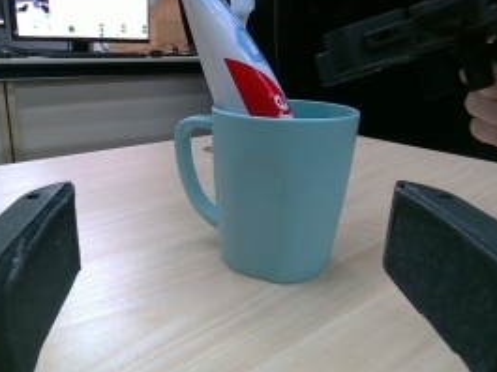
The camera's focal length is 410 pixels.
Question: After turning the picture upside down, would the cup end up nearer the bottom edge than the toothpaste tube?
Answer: no

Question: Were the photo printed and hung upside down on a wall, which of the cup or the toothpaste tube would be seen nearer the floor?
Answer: the toothpaste tube

